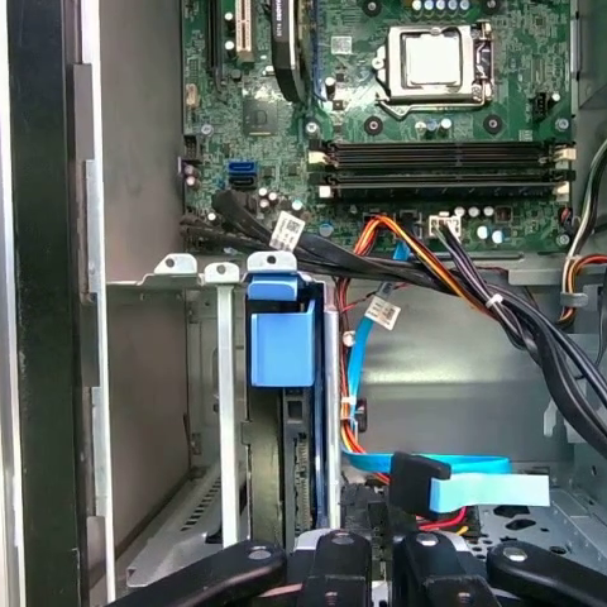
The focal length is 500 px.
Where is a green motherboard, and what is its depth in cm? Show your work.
Location: (242, 123)
Edge pixels: (183, 126), (570, 126)
Size in pixels = 570 - 183 = 387 px
True size ~ 24.6 cm
Distance = focal length * true size / size in pixels = 500 * 24.6 / 387 = 31.8 cm
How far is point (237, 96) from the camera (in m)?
0.317
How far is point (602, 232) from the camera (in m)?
0.325
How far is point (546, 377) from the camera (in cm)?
23.0
